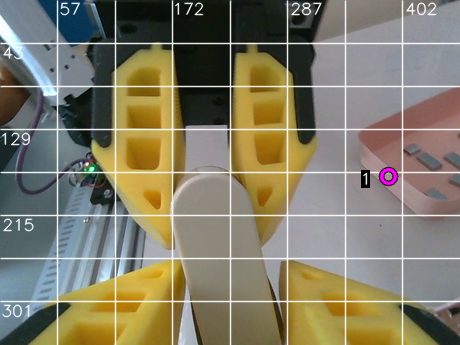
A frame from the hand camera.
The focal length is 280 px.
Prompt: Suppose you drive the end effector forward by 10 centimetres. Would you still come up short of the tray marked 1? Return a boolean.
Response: True

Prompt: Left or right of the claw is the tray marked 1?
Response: Right.

